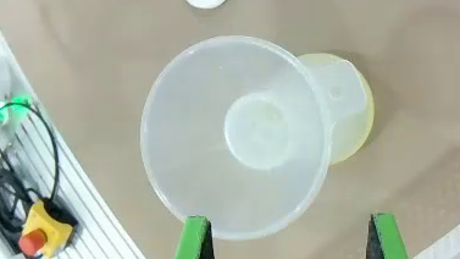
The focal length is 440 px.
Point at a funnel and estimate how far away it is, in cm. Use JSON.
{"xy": [248, 121], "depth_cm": 26.5}
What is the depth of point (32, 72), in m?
0.54
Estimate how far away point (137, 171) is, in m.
0.50
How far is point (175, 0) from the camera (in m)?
0.46
